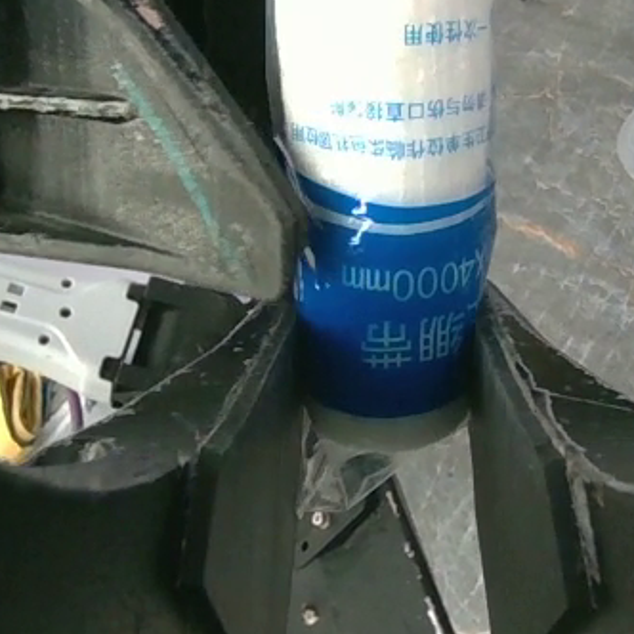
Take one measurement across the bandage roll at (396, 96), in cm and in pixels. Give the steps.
Physical size: about 3.0 cm
Opposite edges: (272, 96), (491, 96)
Size in pixels = 491 - 272 = 219 px
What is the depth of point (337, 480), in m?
0.509
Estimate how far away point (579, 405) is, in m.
0.087
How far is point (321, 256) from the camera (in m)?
0.114
